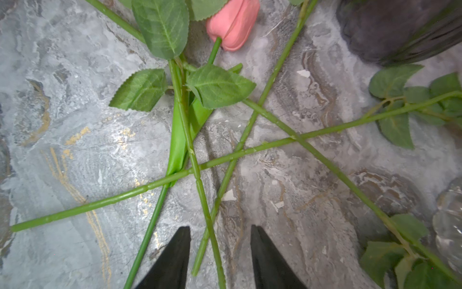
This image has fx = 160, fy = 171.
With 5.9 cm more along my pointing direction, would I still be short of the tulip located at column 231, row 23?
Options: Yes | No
Yes
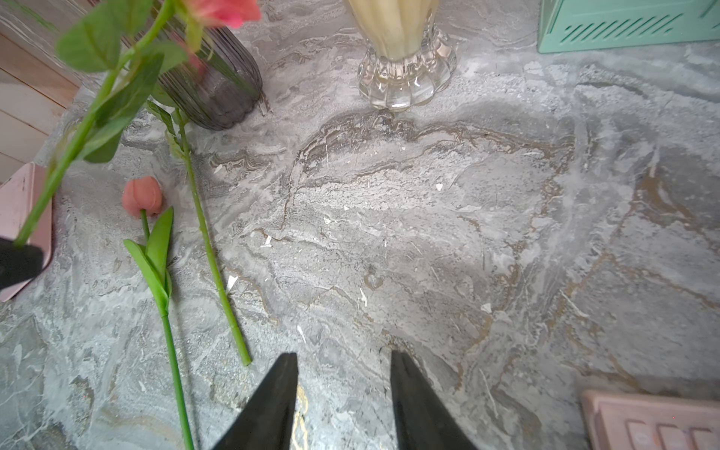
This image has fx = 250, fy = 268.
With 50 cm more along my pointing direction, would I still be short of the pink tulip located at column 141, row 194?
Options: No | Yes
No
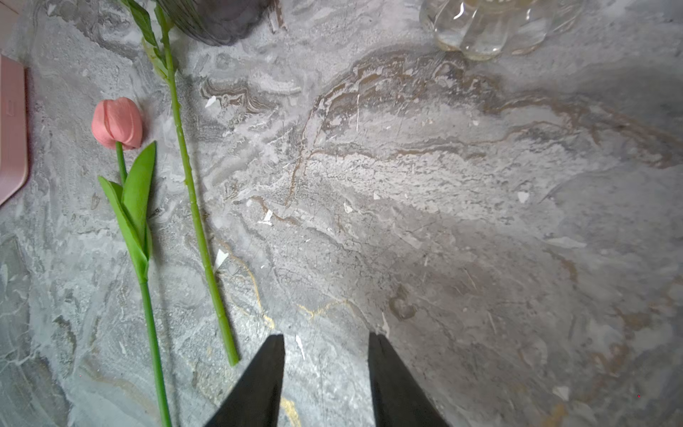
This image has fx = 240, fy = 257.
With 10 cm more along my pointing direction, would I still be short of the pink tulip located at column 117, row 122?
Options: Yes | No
Yes
